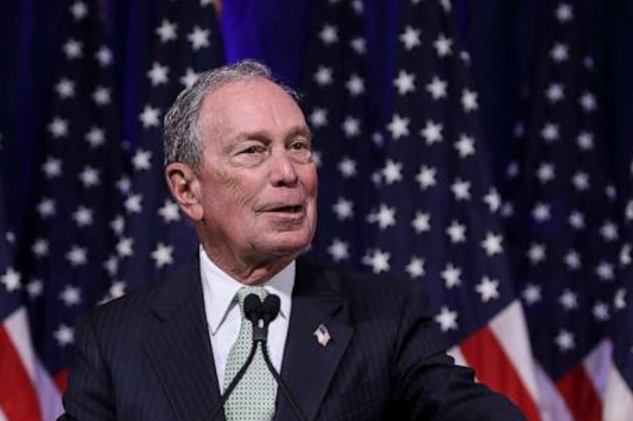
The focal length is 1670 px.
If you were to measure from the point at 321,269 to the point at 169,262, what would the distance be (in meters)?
2.56

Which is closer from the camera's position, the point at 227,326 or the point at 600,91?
the point at 227,326

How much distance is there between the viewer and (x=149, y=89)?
5453 millimetres

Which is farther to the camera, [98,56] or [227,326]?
[98,56]

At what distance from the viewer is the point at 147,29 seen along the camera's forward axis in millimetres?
5949

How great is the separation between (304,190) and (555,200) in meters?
3.08

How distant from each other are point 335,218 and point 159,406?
3.16 m

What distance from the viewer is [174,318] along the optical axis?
2647 mm

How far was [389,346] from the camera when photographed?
2.64 m

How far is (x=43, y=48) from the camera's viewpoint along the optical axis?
239 inches

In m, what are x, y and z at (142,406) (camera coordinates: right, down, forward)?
(-0.27, 0.30, 2.55)

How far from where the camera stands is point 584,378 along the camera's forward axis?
5.77 metres

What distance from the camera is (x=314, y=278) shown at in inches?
108

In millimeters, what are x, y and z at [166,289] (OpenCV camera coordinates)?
(-246, 129, 2735)

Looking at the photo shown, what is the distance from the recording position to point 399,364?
264cm

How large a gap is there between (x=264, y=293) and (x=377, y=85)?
3404mm

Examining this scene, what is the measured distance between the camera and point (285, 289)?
271 centimetres

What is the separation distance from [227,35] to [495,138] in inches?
40.5

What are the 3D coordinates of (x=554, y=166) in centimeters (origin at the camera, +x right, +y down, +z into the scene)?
(80, -15, 563)

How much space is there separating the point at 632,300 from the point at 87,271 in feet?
6.04

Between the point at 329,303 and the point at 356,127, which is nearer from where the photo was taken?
the point at 329,303
